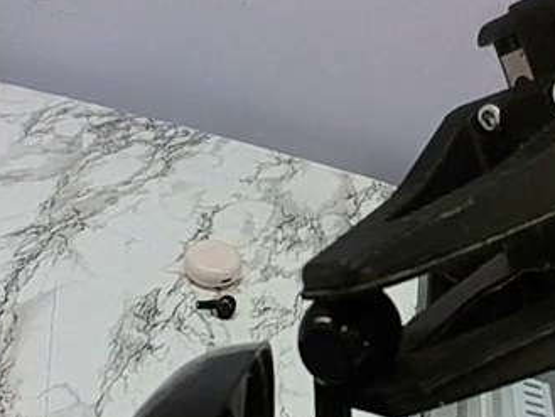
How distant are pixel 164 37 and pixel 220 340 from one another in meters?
0.465

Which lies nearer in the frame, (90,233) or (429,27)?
(90,233)

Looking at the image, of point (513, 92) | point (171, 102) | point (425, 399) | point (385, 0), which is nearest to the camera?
point (425, 399)

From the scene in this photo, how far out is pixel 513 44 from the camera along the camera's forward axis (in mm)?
134

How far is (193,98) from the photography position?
0.764 meters

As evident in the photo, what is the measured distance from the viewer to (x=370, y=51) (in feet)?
2.214

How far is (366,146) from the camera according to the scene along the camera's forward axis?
0.732m

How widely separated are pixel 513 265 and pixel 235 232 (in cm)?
44.1

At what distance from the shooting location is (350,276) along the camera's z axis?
2.97 inches

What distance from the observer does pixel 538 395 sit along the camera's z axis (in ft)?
1.384

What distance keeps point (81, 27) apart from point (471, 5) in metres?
0.522

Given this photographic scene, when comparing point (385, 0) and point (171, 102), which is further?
point (171, 102)

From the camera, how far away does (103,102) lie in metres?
0.801

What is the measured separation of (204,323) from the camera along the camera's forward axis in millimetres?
434

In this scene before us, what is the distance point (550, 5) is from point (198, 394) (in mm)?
115

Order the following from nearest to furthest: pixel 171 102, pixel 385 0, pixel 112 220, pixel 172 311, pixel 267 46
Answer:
pixel 172 311 < pixel 112 220 < pixel 385 0 < pixel 267 46 < pixel 171 102

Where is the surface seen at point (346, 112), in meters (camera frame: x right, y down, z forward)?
(0.087, -0.123, 0.718)

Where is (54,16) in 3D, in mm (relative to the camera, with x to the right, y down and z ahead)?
(-326, -279, 757)

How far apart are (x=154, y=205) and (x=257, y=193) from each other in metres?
0.115

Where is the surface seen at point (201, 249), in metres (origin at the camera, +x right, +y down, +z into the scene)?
(-0.065, 0.034, 0.486)

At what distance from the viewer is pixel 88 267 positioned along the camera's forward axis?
463mm

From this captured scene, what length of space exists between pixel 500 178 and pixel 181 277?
1.367ft

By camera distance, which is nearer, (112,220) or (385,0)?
(112,220)
